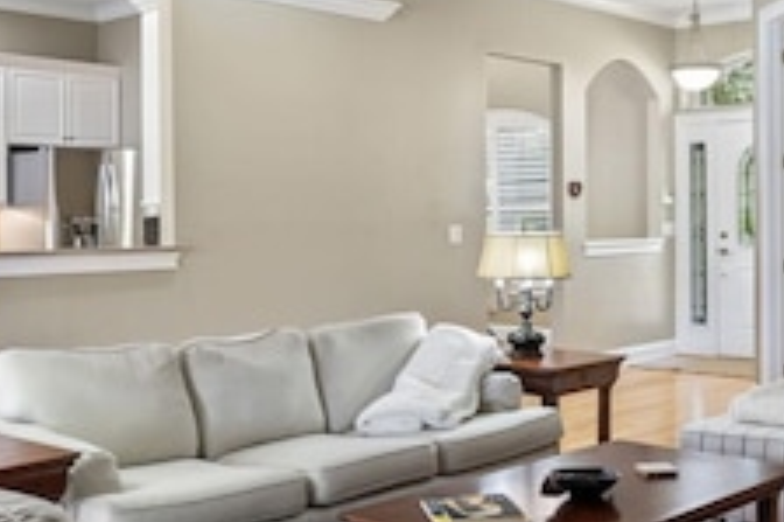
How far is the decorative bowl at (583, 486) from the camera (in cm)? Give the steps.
Endpoints: (540, 484), (617, 483)
True span ≈ 21.6 cm
Apparent span = √((617 − 540)² + (484 − 483)²) = 77 px
Focal length ≈ 1140 px
Distance from the camera = focal length × true span ÷ apparent span = 1140 × 21.6 ÷ 77 = 319.8 cm
